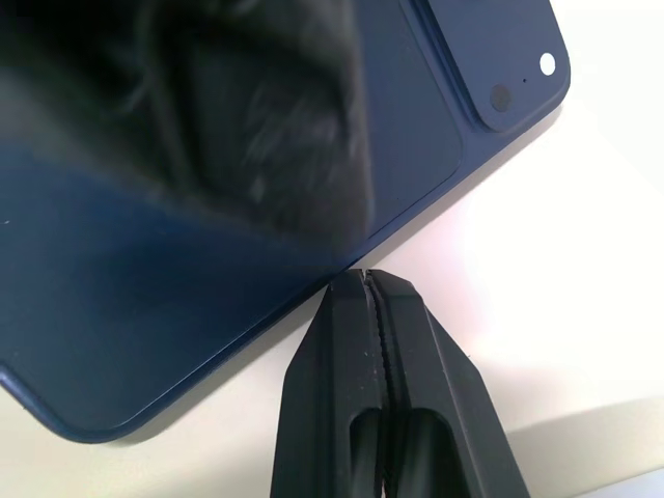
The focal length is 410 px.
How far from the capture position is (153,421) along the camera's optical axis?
0.087 meters

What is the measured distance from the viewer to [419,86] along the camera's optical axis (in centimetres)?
9.8

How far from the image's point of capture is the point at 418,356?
0.212 ft

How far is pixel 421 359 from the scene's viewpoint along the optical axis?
0.210 ft

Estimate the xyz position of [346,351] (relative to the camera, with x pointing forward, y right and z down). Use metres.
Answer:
(0.064, 0.003, 0.016)

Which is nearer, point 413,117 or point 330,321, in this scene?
point 330,321

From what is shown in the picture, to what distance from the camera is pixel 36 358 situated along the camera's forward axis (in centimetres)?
7.7

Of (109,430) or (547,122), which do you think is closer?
(109,430)

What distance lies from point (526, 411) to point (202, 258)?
9.1cm

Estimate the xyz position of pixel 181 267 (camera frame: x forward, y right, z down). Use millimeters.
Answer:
(84, -30, 4)

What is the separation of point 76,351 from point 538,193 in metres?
0.122

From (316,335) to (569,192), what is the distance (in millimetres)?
92

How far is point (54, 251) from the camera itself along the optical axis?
0.258ft

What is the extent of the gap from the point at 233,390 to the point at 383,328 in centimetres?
4.3

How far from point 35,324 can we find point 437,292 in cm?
9.0

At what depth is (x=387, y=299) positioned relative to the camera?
0.253ft

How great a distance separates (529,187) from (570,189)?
13mm

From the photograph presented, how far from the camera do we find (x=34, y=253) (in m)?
0.078

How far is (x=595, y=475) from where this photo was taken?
4.17 inches

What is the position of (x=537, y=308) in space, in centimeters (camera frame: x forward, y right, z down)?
(11.3, 5.9, 1.7)
